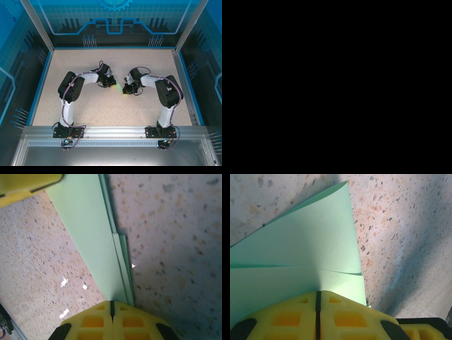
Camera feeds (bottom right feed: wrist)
* **finger alignment to the layered folds seen at (282,255) (cm; positive means left and up):** (1.4, 3.3)
